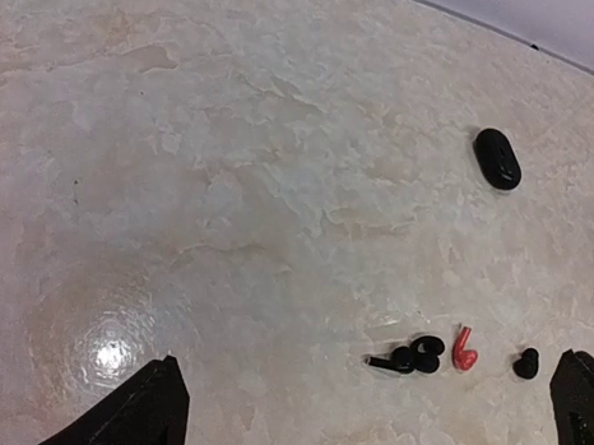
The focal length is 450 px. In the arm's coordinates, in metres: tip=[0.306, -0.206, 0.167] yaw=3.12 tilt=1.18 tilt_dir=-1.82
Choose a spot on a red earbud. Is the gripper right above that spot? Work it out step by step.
Red earbud: pixel (464, 357)
Spot straight below the gripper: (224, 424)
Offset right in the image ~ 0.159 m
Offset up in the image ~ 0.053 m
Image right, in the arm's axes = (cos(yaw), sin(yaw)) = (cos(3.12), sin(3.12)) = (-1.000, 0.022)
Image up, in the arm's axes = (-sin(yaw), cos(yaw)) = (-0.022, -1.000)
Move = offset right * image right + offset up * image up = 0.159 * (-1.000, 0.022) + 0.053 * (-0.022, -1.000) = (-0.160, -0.050) m
Target = tip + move = (0.306, -0.206) + (-0.160, -0.050) = (0.146, -0.256) m
Distance to move = sqrt((-0.160)**2 + (-0.050)**2) = 0.168 m
Lined up (within 0.02 m)? 0.168 >= 0.02, so no
